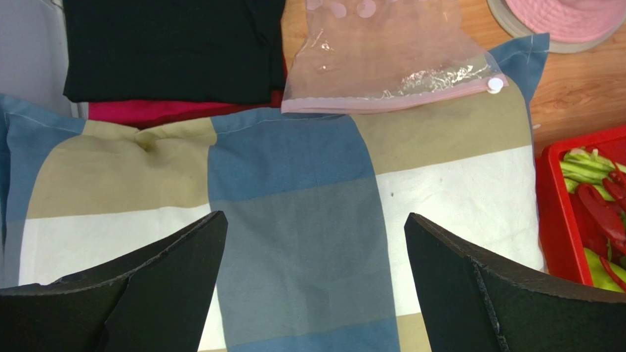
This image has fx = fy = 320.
### I need to know: is the black cloth seen at (x=167, y=43) over 300 millimeters from the camera? Return a boolean.
True

### Tell me the depth offset from point (x=364, y=171) to point (x=137, y=113).
122 millimeters.

### Verify: point (x=274, y=324) has smaller depth from the camera than point (x=414, y=254). Return a boolean.
False

### Can you see whether point (x=343, y=326) or point (x=363, y=52) is farther from the camera?
Point (x=363, y=52).

### What's the range from the camera to point (x=316, y=223)?
300 millimeters.

